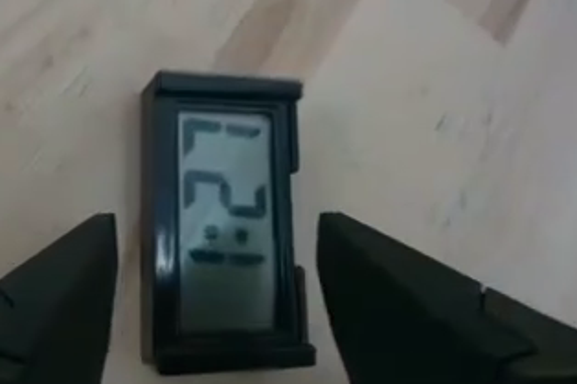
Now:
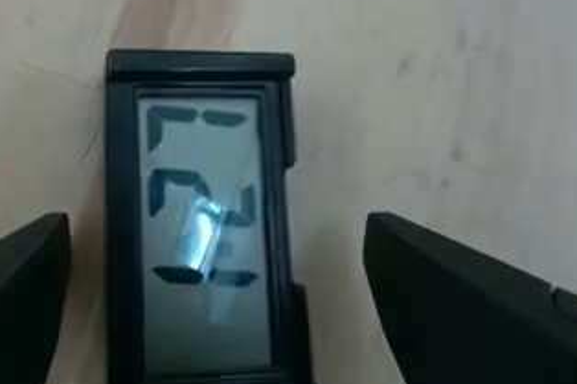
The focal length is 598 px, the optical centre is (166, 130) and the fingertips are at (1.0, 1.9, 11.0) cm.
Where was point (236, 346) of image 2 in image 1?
[248, 312]
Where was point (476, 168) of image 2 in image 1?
[474, 216]
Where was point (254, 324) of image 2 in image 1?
[263, 295]
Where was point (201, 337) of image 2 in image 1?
[221, 304]
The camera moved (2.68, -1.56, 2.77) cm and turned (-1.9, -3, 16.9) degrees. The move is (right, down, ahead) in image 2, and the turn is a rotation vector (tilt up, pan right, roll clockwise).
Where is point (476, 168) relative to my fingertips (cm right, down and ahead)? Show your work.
Match in image 1: (474, 216)
Lens distortion: small
With the camera's turn undone = (474, 216) rotated by (1.9, 3, -16.9) degrees = (523, 98)
Shift in y = 98 − 168 = -70 px
Pixels from centre = 98 − 130 = -32 px
Depth = (focal length × move down − pixels from centre × move ahead) ÷ shift = (598 × (-1.56) − (-32) × 2.77) ÷ (-70) = (-932.88 − (-88.64)) ÷ (-70) = -844.24 ÷ (-70) = 12.1 cm
Right of the camera = (x − centre x) × depth ÷ focal length = (476 − 166) × 12.1 ÷ 598 = 6.3 cm
Down from the camera = (y − centre y) × depth ÷ focal length = (168 − 130) × 12.1 ÷ 598 = 0.8 cm
Offset = (right, down, depth) − fingertips = (6.3, 0.8, 12.1) − (1.0, 1.9, 11.0) = (5.3, -1.1, 1.1) cm
Between the fingers? no
